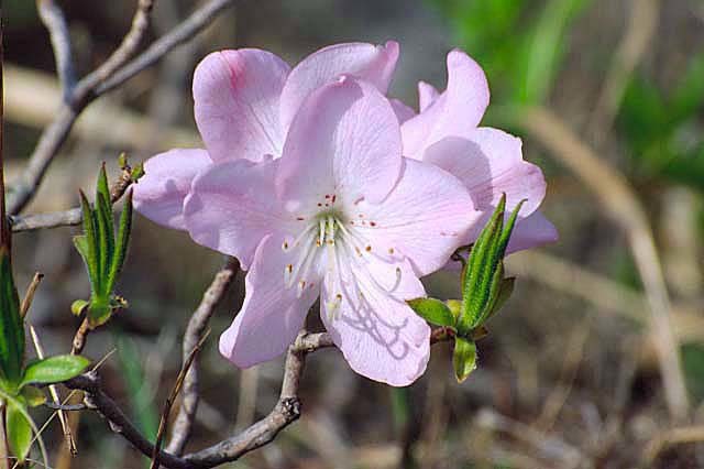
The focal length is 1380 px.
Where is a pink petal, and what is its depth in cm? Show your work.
Location: (266, 309)
Edge pixels: (248, 367), (281, 239)
Apparent span = sqrt((281 - 248)^2 + (367 - 239)^2) = 132 px
Physical span ≈ 2.2 cm
Depth = focal length * physical span / apparent span = 1380 * 2.2 / 132 = 23.0 cm
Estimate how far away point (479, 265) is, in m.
0.218
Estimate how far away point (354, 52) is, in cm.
23.7
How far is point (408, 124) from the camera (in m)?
0.238
